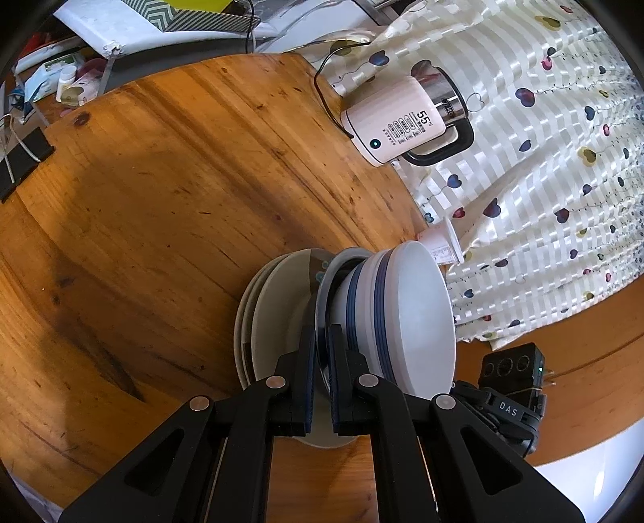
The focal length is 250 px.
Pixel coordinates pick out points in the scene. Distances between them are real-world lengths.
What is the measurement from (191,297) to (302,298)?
0.240ft

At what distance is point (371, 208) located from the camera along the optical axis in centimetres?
38.7

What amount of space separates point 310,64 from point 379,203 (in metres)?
0.391

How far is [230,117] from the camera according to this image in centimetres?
20.0

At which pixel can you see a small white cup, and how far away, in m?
(442,245), 0.500 m

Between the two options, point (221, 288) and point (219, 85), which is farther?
point (219, 85)

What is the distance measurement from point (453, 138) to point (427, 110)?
14.0 cm

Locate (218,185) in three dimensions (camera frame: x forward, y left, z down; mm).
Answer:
(173, 79, -66)

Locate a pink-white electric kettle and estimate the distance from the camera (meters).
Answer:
(397, 131), 0.394 meters

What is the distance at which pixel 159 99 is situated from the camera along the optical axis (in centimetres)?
13.9

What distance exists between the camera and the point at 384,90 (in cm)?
37.6

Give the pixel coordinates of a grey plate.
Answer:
[327, 277]

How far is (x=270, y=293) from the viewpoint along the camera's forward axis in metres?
0.142

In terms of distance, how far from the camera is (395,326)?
107 mm

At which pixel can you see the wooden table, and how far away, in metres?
[160, 200], 0.133 metres

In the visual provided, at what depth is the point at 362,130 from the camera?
0.413m

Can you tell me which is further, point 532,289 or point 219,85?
point 532,289

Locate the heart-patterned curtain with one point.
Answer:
(543, 181)

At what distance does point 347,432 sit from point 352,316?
0.064m

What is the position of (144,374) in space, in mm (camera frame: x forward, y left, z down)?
(99, 94, 56)

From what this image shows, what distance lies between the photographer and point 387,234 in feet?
1.329

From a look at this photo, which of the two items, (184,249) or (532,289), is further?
(532,289)
